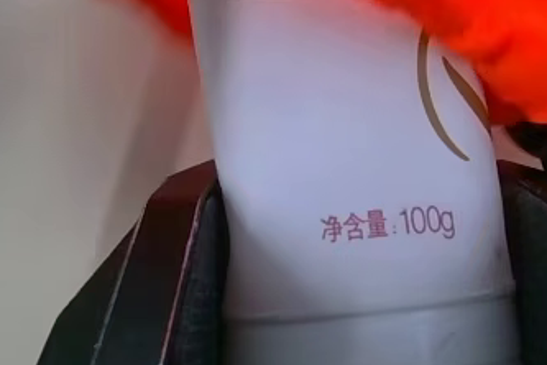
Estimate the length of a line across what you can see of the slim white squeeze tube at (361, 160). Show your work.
True size ≈ 3.5 cm
Edges: (219, 174), (492, 149)
Size in pixels = √((492 − 219)² + (174 − 149)²) = 274 px
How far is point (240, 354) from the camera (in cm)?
7.7
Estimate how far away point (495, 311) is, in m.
0.077
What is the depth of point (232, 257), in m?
0.082
